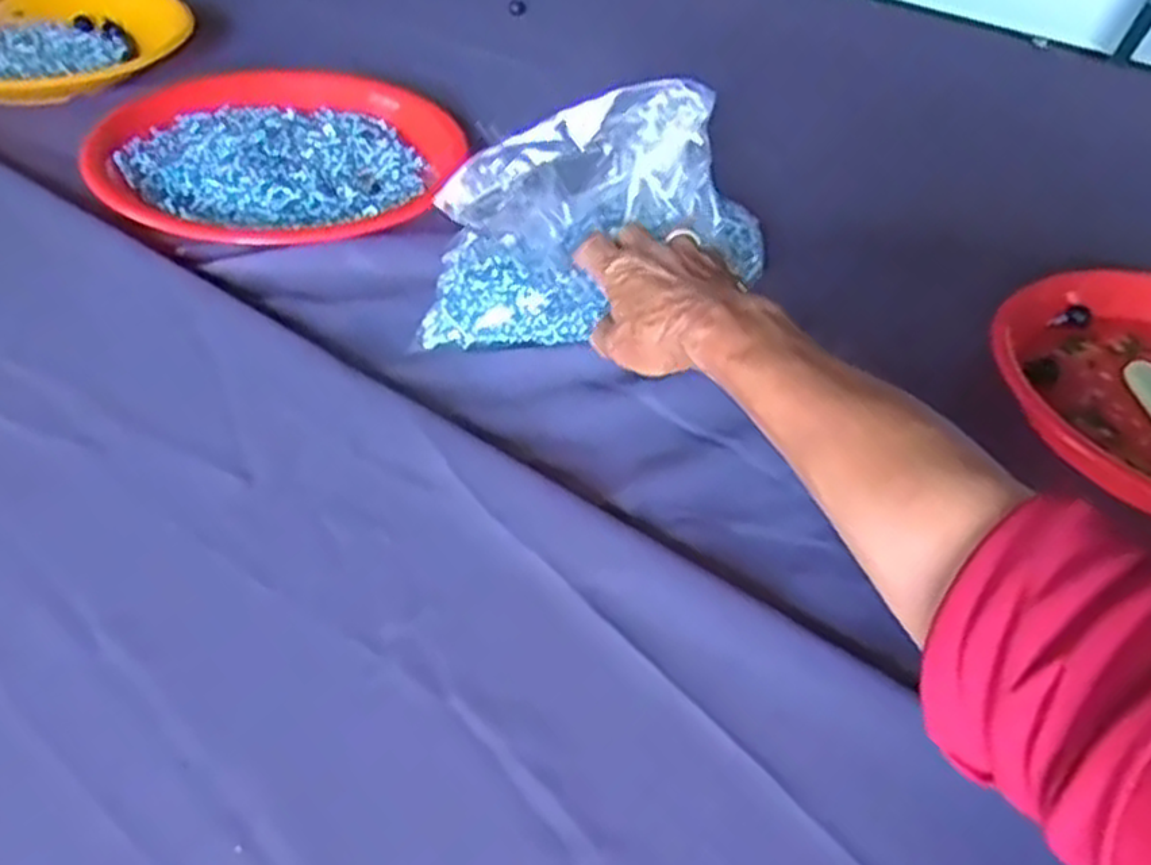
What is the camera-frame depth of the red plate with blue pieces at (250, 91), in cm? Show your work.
Edges: (79, 154), (469, 154)
Physical size across the view ~ 28.6 cm
Size in the image = 469 - 79 = 390 px
Focal length ~ 960 px
Depth = focal length * physical size / size in the image = 960 * 28.6 / 390 = 70.4 cm
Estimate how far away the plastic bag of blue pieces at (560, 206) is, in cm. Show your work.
Edges: (417, 348), (760, 226)
Physical size across the view ~ 21.9 cm
Size in the image = sqrt((760 - 417)**2 + (348 - 226)**2) = 364 px
Depth = focal length * physical size / size in the image = 960 * 21.9 / 364 = 57.8 cm
